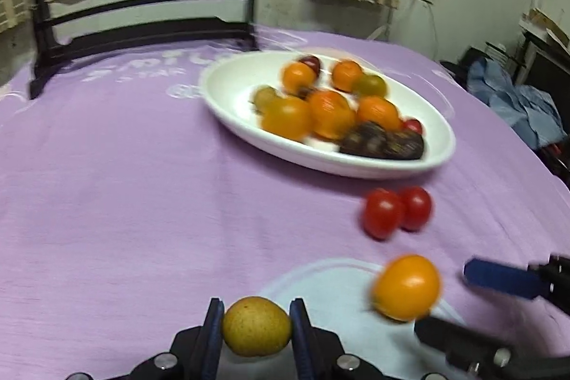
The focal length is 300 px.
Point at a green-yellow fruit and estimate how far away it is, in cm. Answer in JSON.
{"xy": [256, 328], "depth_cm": 10.5}
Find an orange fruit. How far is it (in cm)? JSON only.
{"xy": [405, 291], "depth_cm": 13.2}
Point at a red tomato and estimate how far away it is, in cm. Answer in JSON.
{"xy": [384, 207], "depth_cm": 16.8}
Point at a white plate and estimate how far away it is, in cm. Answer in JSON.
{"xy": [227, 84], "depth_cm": 27.7}
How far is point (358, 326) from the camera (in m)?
0.143
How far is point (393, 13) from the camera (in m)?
0.832
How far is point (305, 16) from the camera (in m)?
0.862
